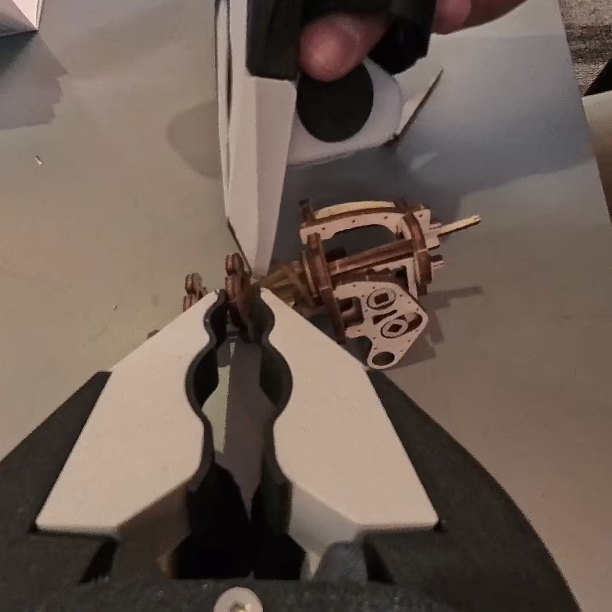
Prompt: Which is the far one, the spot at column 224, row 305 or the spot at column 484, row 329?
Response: spot at column 484, row 329

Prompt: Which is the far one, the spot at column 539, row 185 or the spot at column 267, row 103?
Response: spot at column 539, row 185

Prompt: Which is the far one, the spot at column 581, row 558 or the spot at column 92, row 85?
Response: spot at column 92, row 85

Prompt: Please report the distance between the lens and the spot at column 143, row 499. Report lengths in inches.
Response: 2.4

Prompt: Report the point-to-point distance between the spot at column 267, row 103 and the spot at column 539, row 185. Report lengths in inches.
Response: 5.2

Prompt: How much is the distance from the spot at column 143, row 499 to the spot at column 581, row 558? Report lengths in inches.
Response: 5.7

